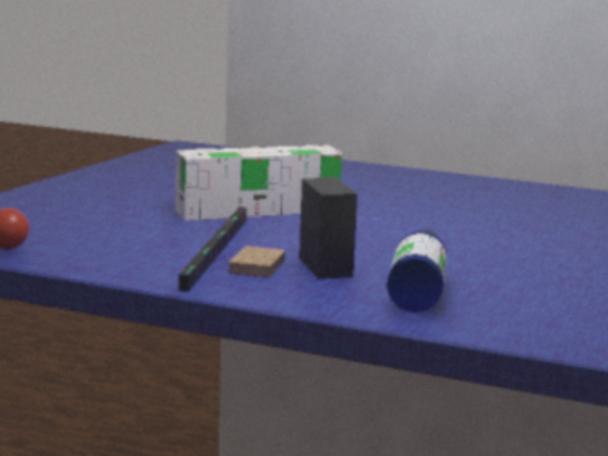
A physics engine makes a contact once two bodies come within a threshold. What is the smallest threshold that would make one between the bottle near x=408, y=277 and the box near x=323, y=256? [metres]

0.037 metres

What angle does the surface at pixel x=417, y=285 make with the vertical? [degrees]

0°

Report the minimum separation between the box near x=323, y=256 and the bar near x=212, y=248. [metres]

0.076 metres

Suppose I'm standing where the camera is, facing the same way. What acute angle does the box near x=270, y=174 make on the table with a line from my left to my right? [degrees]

20°

